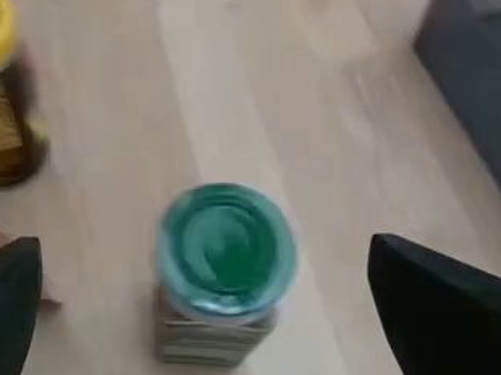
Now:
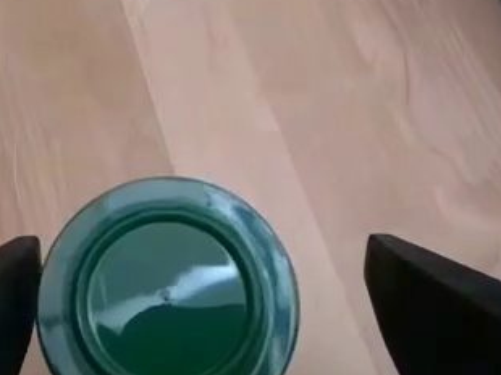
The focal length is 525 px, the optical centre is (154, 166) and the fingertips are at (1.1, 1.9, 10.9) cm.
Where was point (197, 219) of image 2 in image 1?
[246, 206]
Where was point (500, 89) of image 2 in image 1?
[443, 168]
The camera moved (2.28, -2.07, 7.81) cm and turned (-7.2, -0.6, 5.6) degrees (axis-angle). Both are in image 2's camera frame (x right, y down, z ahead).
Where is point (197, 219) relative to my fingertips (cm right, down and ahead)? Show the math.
In image 1: (246, 206)
Lens distortion: small
With the camera's turn undone = (246, 206) rotated by (7.2, 0.6, -5.6) degrees = (252, 131)
Disparity in y = 131 - 219 = -88 px
Pixels from centre = 131 - 166 = -35 px
Depth = (focal length · move down - pixels from centre · move ahead) / disparity = (525 · (-2.07) - (-35) · 7.81) / (-88) = (-1086.75 - (-273.35)) / (-88) = -813.4 / (-88) = 9.2 cm
Right of the camera = (x - centre x) · depth / focal length = (197 - 154) · 9.2 / 525 = 0.8 cm
Down from the camera = (y - centre y) · depth / focal length = (219 - 166) · 9.2 / 525 = 0.9 cm
From the fingertips = (right, down, depth) - fingertips = (0.8, 0.9, 9.2) - (1.1, 1.9, 10.9) = (-0.3, -1.0, -1.7) cm
Is that point where the fingertips would close? maybe
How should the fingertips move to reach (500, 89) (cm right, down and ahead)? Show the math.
In image 1: (443, 168)
Lens distortion: small
With the camera's turn undone = (443, 168) rotated by (7.2, 0.6, -5.6) degrees = (449, 73)
Disparity in x = 449 - 500 = -51 px
Pixels from centre = 449 - 154 = 295 px
Depth = (focal length · move right - pixels from centre · move ahead) / disparity = (525 · 2.28 - 295 · 7.81) / (-51) = (1197 - 2303.95) / (-51) = -1106.95 / (-51) = 21.7 cm
Right of the camera ≈ 14.5 cm
Down from the camera ≈ -3.2 cm
From the fingertips = (right, down, depth) - fingertips = (14.5, -3.2, 21.7) - (1.1, 1.9, 10.9) = (13.4, -5.1, 10.8) cm
Is that point where the fingertips would close? no
